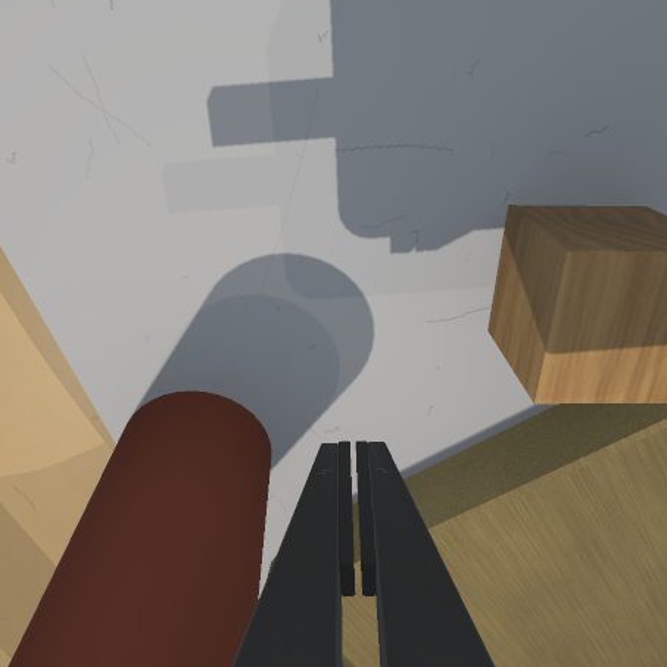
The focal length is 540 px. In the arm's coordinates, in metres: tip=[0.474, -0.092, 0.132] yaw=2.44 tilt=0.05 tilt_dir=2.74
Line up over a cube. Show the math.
Cube: at (608, 302)
Going straight down, the gripper lands at: (339, 326)
Gap right in the image ≈ 0.048 m
Gap up in the image ≈ 0.018 m
Image right, in the arm's axes = (cos(yaw), sin(yaw)) = (cos(2.44), sin(2.44)) = (-0.764, 0.645)
Image up, in the arm's axes = (-sin(yaw), cos(yaw)) = (-0.645, -0.764)
Move = gap right × image right + gap up × image up = 0.048 × (-0.764, 0.645) + 0.018 × (-0.645, -0.764) = (-0.048, 0.017) m
Goal = tip + move = (0.474, -0.092) + (-0.048, 0.017) = (0.426, -0.075) m
Distance to move = √((-0.048)² + 0.017²) = 0.051 m
Lined up already (within 0.02 m)? 0.051 ≥ 0.02, so no
